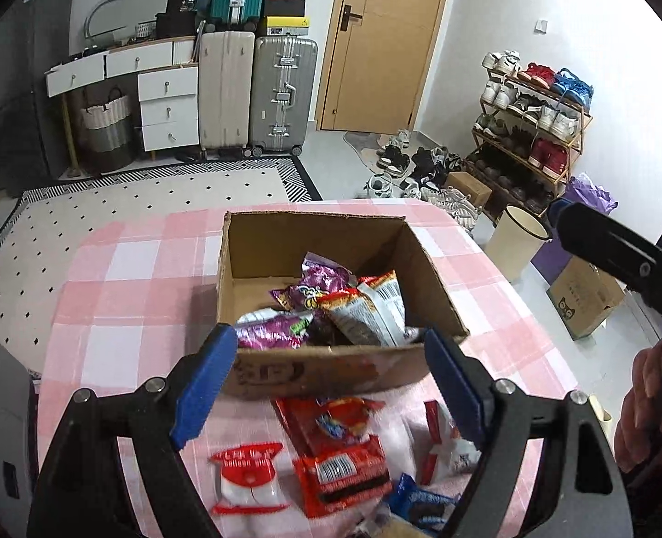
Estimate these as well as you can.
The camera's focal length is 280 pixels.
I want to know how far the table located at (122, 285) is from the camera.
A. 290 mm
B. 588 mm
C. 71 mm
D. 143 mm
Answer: A
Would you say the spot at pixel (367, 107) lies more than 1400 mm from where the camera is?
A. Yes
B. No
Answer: A
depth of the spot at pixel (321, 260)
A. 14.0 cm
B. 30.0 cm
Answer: B
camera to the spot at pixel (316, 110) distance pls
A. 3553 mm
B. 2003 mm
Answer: B
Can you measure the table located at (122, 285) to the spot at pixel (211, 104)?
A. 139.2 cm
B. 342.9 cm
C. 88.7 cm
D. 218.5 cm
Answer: A
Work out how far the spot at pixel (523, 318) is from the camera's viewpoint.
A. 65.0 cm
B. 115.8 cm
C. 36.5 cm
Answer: C
